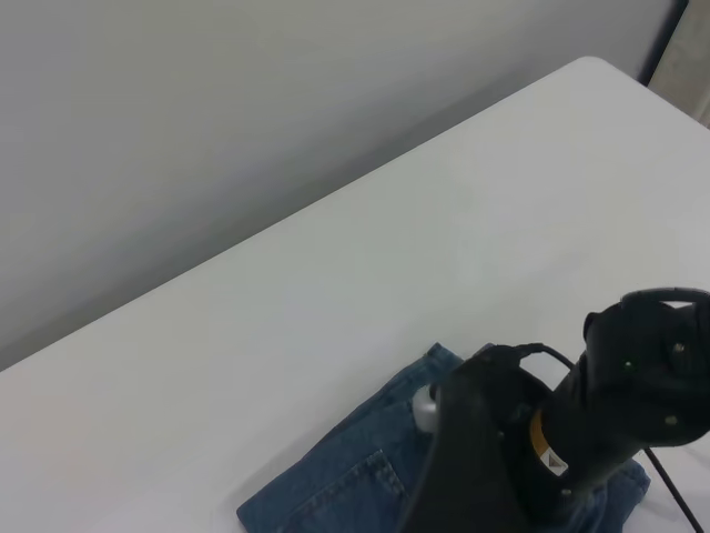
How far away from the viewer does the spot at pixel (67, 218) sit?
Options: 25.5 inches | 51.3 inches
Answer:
25.5 inches
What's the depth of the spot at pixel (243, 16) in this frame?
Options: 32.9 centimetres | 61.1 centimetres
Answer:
61.1 centimetres
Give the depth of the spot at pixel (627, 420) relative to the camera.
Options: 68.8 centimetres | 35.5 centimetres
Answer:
35.5 centimetres
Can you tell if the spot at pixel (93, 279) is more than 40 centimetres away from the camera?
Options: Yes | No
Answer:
Yes
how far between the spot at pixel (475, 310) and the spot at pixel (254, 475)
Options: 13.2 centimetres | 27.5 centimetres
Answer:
27.5 centimetres
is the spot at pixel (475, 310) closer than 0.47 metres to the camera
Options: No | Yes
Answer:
No
